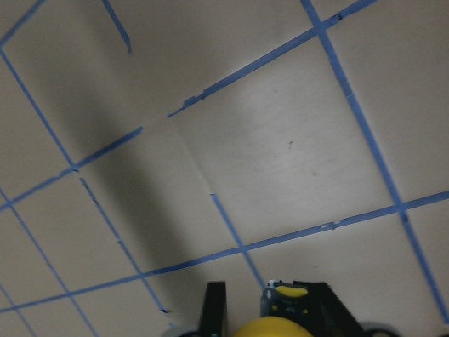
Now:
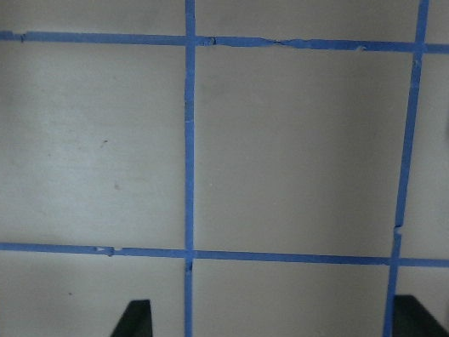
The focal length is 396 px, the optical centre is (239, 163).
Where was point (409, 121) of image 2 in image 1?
out of view
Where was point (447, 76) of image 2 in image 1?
out of view
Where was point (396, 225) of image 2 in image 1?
out of view
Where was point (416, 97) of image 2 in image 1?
out of view
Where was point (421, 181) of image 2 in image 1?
out of view
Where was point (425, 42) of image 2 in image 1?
out of view
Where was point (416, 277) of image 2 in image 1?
out of view
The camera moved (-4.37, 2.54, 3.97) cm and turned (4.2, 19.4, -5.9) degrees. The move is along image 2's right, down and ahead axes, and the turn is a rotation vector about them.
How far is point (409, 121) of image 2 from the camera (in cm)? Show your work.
Match in image 1: out of view, so can't triangulate
Depth ≈ 42.6 cm
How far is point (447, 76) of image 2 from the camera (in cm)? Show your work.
Match in image 1: out of view, so can't triangulate
Depth ≈ 41.4 cm
